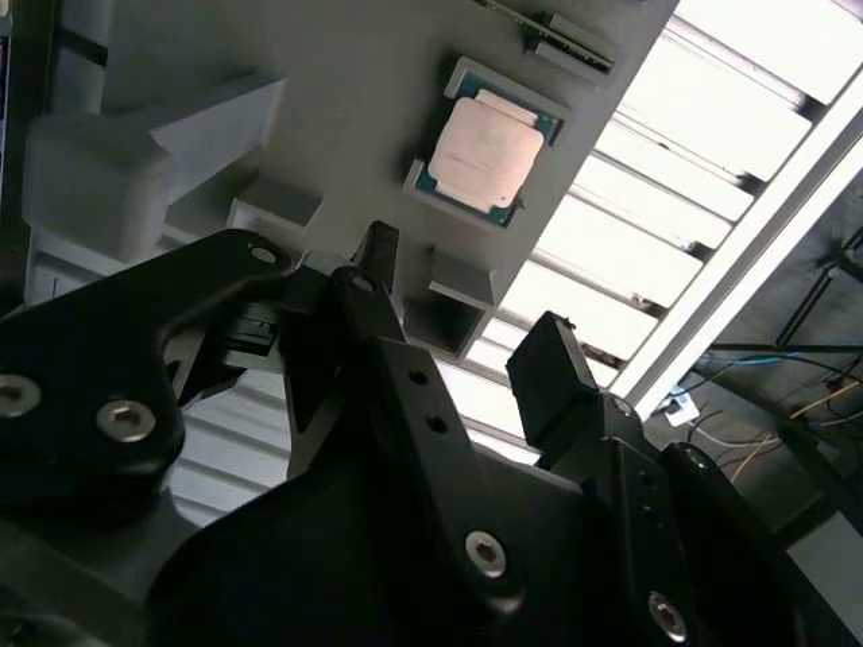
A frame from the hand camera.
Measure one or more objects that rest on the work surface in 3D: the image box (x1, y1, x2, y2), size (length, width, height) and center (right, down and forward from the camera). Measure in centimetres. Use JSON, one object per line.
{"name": "gray plastic block", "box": [429, 249, 495, 310], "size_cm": [3.2, 0.6, 4.4], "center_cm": [1.5, -2.4, 26.6]}

